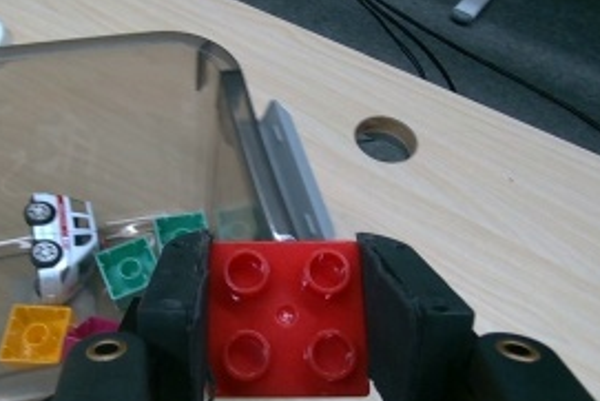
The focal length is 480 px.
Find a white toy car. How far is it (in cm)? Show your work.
Pixel: (60, 229)
Edges: (57, 196), (72, 290)
Span in the image = √((72 - 57)² + (290 - 196)²) = 95 px
Physical span ≈ 5.7 cm
Depth = focal length × physical span / span in the image = 480 × 5.7 / 95 = 28.8 cm
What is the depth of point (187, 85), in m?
0.24
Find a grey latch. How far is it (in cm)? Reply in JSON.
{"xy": [295, 178], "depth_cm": 21.5}
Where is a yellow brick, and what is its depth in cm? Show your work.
Pixel: (32, 335)
Edges: (2, 333), (62, 337)
Span in the image = √((62 - 2)² + (337 - 333)²) = 60 px
Physical span ≈ 3.1 cm
Depth = focal length × physical span / span in the image = 480 × 3.1 / 60 = 24.8 cm
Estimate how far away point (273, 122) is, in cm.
23.5
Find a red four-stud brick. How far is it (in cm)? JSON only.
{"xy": [286, 317], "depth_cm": 9.6}
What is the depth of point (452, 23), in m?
1.53
